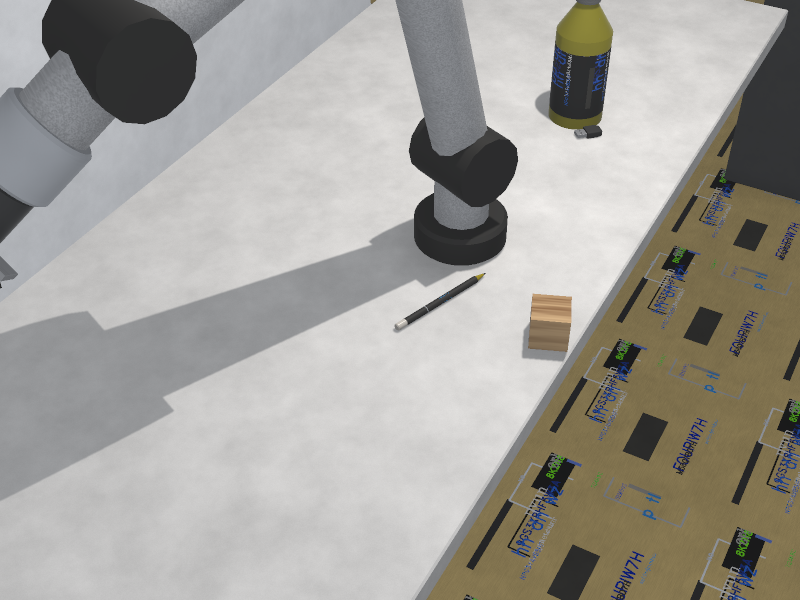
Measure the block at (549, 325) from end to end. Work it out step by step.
Real size ≈ 5.3 cm
Edge pixels: (548, 349), (552, 295)
Size in pixels = √((552 − 548)² + (349 − 295)²) = 54 px
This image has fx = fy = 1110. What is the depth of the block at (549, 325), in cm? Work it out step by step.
Depth = focal length × real size / size in pixels = 1110 × 5.3 / 54 = 108.9 cm
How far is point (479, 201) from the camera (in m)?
1.131
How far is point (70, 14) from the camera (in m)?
0.755
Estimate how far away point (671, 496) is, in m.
1.999
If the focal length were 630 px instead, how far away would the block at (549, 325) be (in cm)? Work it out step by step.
Depth = focal length × real size / size in pixels = 630 × 5.3 / 54 = 61.8 cm
